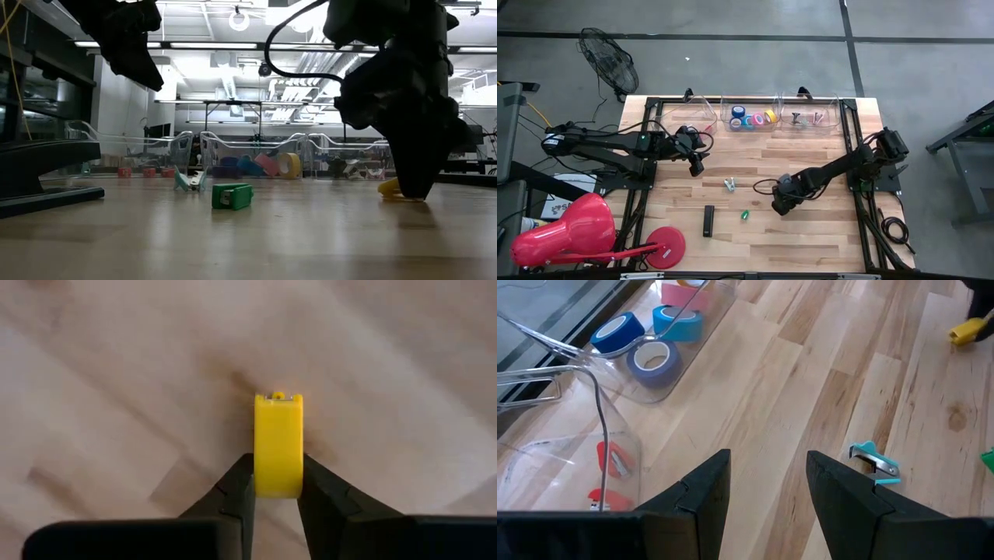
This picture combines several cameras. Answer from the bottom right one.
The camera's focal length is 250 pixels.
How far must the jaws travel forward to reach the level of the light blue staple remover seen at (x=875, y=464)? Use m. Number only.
0.13
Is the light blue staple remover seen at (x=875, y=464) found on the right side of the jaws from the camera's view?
yes
